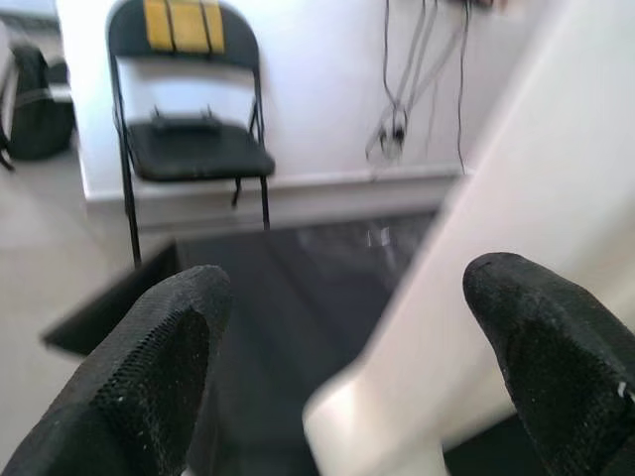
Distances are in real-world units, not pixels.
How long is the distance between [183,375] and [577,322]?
6.9 cm

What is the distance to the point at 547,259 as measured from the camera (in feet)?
0.326

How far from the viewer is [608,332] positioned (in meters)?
0.064

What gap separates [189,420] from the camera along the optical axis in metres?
0.076

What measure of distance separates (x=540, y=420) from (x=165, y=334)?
0.069 m

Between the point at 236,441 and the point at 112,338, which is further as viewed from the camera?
the point at 236,441

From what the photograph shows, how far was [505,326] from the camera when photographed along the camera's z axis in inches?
3.28

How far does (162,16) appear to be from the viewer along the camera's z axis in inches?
46.98

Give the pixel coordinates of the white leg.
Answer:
(515, 247)

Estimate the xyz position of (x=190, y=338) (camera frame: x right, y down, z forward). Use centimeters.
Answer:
(-2.4, 1.9, 7.6)

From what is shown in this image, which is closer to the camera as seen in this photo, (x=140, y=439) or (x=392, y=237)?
(x=140, y=439)

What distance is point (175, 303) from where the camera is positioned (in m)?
0.074

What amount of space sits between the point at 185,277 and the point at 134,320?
1.8 cm

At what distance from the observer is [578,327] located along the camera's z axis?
0.066m

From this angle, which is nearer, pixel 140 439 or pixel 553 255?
pixel 140 439

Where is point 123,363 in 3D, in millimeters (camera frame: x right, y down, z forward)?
(-30, 19, 61)

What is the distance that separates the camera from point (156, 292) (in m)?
0.080
